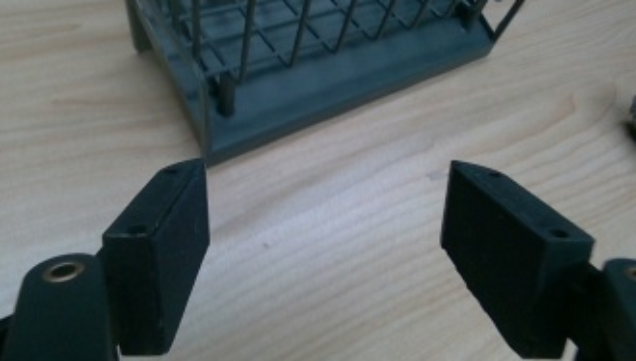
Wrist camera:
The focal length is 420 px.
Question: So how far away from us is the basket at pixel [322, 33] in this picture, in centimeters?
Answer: Roughly 23.8 centimeters

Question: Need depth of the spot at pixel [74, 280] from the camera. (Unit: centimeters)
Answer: Roughly 6.1 centimeters

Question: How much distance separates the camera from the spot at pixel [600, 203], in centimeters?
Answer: Roughly 26.0 centimeters

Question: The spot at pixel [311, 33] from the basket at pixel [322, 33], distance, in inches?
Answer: Roughly 0.3 inches

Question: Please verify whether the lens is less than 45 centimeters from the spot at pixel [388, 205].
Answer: Yes

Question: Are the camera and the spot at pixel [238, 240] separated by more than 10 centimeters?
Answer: Yes

